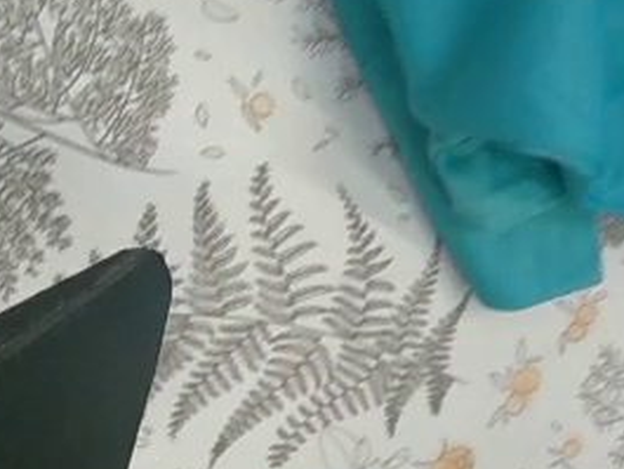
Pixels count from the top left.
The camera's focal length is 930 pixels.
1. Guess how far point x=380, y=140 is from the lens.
31.3 cm
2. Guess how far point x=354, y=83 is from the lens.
30.5 cm
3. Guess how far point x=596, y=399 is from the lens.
37.9 cm
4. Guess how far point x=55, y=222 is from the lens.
28.0 cm
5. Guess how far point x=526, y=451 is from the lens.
37.0 cm
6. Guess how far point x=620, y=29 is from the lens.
31.3 cm
